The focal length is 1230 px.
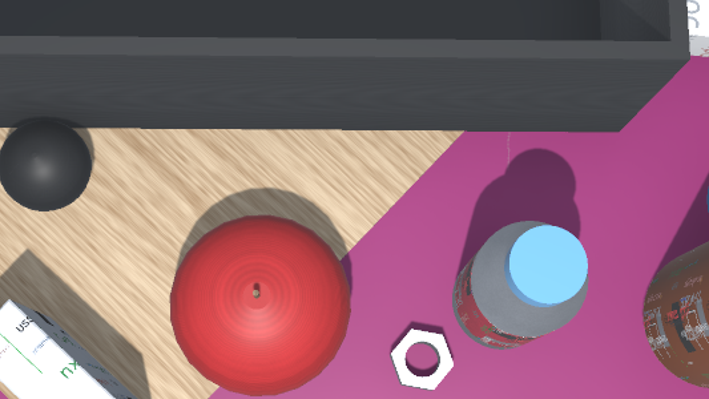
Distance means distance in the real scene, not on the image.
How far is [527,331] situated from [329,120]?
0.15 m

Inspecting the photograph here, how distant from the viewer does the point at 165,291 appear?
1.923 feet

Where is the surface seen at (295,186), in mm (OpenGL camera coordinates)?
(-28, 6, -598)

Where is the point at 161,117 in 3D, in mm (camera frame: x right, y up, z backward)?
(-91, 39, -580)

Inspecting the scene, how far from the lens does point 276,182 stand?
1.961 feet

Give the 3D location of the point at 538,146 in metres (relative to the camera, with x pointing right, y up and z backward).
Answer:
(0.091, 0.026, -0.606)

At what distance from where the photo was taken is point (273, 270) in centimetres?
51.6

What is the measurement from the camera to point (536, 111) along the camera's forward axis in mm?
569

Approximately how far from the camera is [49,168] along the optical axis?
554mm

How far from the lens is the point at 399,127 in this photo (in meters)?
0.60

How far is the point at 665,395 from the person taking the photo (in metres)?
0.58

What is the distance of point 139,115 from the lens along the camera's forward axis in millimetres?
575

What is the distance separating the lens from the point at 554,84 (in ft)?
1.72
